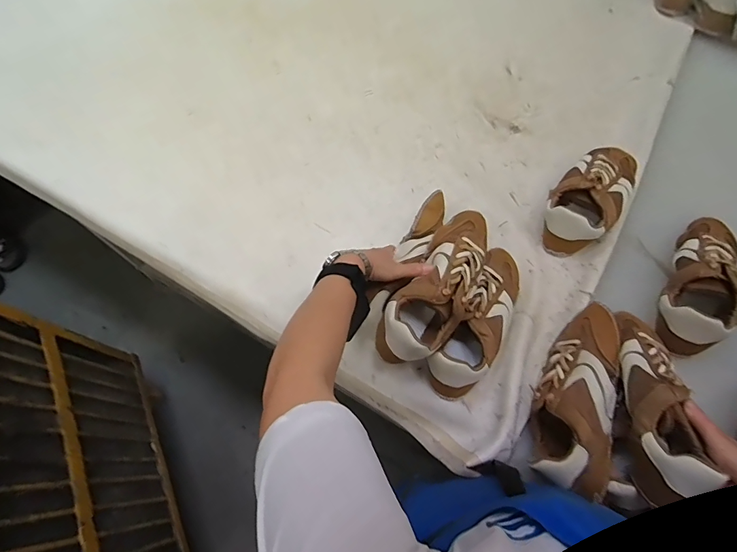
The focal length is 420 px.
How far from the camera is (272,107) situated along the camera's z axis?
0.862 m

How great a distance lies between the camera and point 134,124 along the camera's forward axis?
2.674ft

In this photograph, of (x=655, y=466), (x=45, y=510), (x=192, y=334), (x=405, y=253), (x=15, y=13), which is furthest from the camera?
(x=192, y=334)

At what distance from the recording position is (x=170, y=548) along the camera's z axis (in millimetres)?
962

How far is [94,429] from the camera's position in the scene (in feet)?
3.043

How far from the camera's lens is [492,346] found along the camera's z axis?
565 millimetres

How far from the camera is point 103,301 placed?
1542 millimetres

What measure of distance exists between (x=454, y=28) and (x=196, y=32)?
0.575m

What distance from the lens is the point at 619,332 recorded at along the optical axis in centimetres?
54.6

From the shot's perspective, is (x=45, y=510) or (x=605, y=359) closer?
(x=605, y=359)

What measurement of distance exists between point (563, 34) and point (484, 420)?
82.3 centimetres

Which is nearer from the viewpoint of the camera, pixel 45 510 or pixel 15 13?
pixel 45 510

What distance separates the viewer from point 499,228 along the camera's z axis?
697 millimetres

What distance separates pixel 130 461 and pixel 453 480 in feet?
2.736

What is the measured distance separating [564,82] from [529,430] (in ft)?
2.206

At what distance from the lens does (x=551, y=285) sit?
2.132 ft

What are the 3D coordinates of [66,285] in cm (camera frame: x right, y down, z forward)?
(-113.3, 3.7, 155.7)

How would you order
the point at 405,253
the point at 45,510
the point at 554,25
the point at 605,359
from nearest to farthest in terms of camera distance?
the point at 605,359
the point at 405,253
the point at 45,510
the point at 554,25

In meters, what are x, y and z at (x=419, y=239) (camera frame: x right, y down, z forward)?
(0.074, -0.053, 0.604)

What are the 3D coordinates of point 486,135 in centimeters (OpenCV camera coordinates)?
(22.5, -26.7, 79.1)

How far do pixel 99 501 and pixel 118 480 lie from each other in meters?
0.071

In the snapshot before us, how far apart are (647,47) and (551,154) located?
1.220ft

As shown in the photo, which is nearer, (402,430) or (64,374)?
(402,430)
